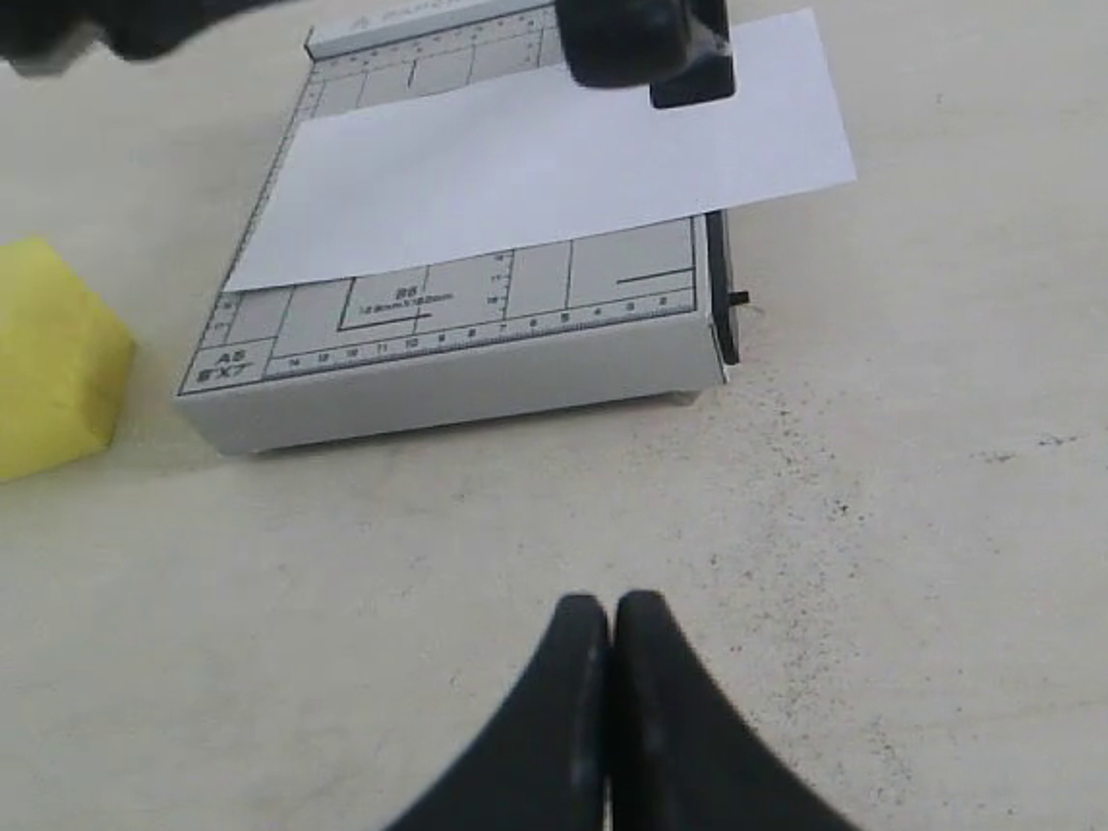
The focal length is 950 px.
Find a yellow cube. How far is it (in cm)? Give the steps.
Pixel: (66, 350)
Edge pixels: (67, 265), (67, 460)
Apparent span = 460 - 265 = 195 px
Physical span ≈ 7.4 cm
Distance from the camera = focal length × physical span / apparent span = 950 × 7.4 / 195 = 36.1 cm
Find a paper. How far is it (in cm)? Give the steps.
Pixel: (526, 157)
Edge pixels: (263, 214), (834, 95)
Apparent span = √((834 - 263)² + (214 - 95)²) = 583 px
Physical span ≈ 21.4 cm
Distance from the camera = focal length × physical span / apparent span = 950 × 21.4 / 583 = 34.9 cm
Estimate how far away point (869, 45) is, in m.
0.40
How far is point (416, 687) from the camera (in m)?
0.26
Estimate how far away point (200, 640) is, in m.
0.29
